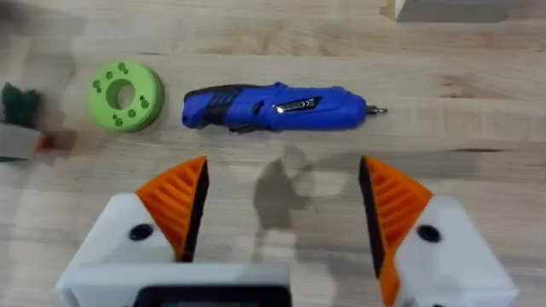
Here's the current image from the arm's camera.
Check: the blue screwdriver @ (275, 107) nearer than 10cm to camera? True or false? false
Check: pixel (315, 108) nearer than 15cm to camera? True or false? false
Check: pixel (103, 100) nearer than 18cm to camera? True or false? false
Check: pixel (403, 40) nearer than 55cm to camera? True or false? true
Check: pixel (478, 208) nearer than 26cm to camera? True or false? false
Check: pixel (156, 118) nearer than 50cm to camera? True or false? true
